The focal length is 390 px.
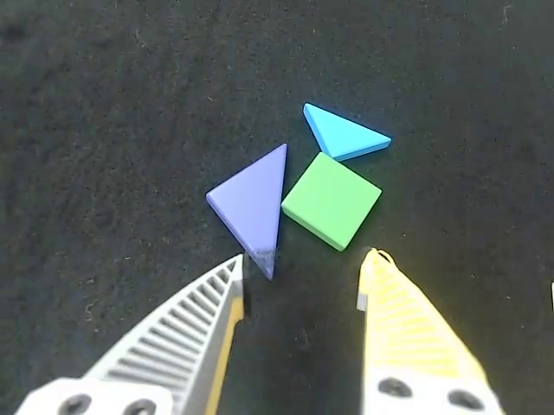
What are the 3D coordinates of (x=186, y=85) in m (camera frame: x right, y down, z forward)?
(-0.043, -0.062, 0.209)

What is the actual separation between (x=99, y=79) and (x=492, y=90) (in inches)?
8.46

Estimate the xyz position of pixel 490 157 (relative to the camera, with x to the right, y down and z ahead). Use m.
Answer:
(0.115, -0.023, 0.206)

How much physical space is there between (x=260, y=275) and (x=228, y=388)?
0.153 ft

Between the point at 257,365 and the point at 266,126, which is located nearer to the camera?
the point at 257,365

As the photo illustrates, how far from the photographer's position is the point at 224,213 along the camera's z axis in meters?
0.174

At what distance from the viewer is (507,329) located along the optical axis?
173 millimetres

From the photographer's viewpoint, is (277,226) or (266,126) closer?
(277,226)

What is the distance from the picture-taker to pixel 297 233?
0.598ft

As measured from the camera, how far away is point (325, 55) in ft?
0.733

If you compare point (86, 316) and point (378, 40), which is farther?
point (378, 40)

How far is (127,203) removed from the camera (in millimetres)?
182

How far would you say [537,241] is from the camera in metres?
0.190

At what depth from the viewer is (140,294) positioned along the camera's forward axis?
167 millimetres

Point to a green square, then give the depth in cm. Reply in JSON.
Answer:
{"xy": [331, 198], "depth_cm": 18.0}

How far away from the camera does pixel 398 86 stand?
21.9 centimetres

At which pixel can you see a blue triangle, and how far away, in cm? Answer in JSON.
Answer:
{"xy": [344, 133], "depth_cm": 19.5}

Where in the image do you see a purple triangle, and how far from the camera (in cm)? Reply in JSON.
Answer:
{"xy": [251, 203], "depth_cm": 17.6}

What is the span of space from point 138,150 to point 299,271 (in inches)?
3.82

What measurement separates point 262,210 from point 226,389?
7.4 cm
